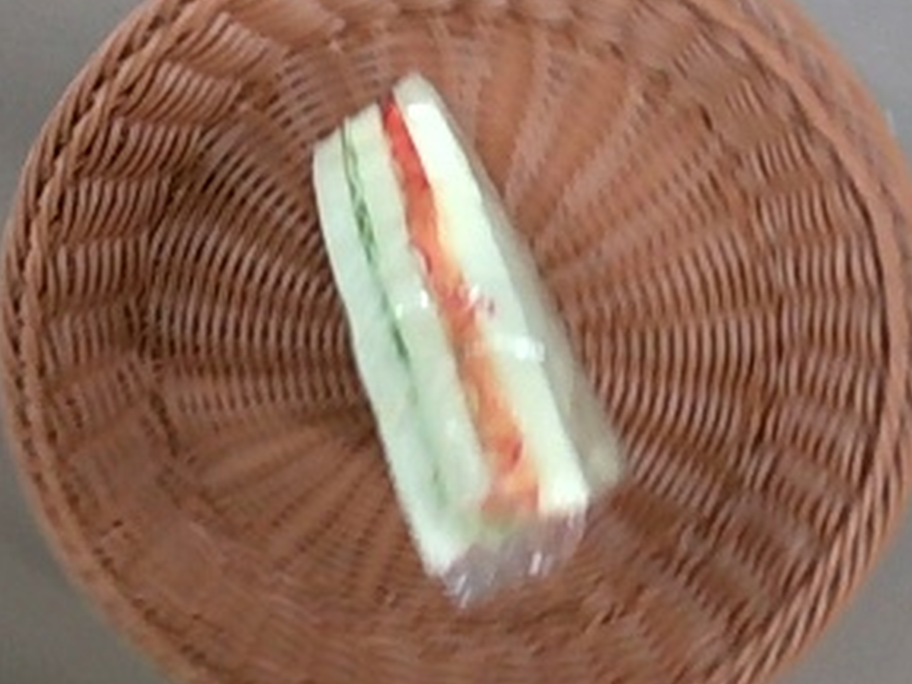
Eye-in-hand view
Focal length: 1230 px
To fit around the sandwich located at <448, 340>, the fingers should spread six centimetres.
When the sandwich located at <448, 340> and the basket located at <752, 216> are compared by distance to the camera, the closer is the sandwich.
